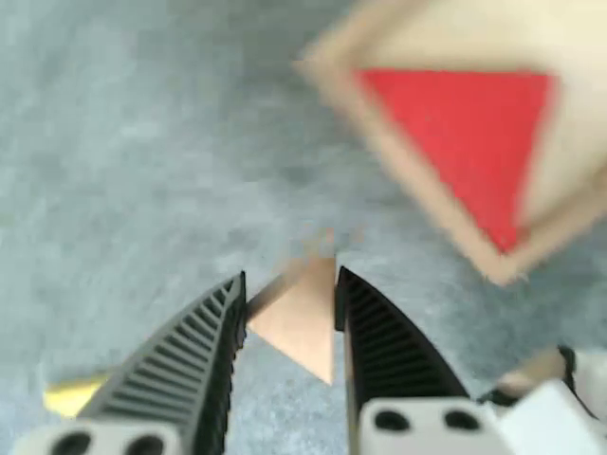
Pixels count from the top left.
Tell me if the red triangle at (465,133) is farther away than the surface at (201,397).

Yes

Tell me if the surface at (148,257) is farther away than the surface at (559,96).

Yes

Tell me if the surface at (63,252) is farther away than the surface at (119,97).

Yes

